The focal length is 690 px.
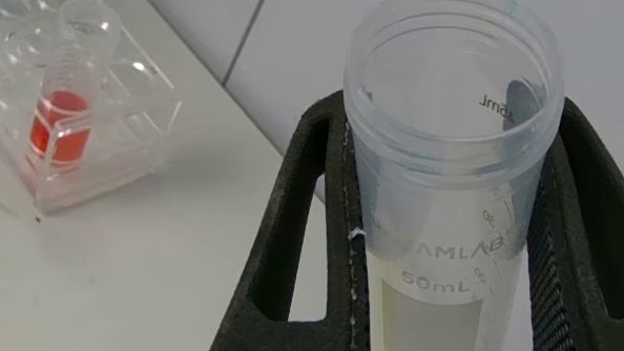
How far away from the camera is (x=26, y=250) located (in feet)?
1.298

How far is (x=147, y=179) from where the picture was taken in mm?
460

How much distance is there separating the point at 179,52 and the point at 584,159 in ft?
1.473

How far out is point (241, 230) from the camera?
46.6 cm

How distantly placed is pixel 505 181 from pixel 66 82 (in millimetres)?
311

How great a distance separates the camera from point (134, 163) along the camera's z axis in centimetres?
45.0

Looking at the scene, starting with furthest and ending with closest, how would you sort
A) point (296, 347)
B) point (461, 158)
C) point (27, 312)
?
point (27, 312), point (461, 158), point (296, 347)

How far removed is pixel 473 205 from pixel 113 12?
0.461m

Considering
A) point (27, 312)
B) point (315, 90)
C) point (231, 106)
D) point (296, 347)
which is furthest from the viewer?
point (231, 106)

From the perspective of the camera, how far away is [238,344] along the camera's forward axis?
0.366 ft

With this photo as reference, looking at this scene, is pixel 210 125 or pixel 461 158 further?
pixel 210 125

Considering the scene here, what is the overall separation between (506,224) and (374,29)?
53 mm

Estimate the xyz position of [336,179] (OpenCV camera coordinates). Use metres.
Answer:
(0.006, 0.001, 0.147)

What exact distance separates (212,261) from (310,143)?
0.293 m

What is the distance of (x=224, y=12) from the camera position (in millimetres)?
529

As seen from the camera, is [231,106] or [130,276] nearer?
[130,276]

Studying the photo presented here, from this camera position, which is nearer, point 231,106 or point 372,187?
point 372,187

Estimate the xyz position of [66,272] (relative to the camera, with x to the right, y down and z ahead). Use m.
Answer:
(-0.134, 0.053, 0.397)

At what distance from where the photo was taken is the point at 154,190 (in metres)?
0.457

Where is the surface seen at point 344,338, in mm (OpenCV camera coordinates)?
(5, 26, 112)

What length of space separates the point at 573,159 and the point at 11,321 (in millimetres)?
316

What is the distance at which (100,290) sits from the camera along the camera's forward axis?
15.71 inches

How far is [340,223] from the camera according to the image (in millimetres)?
136
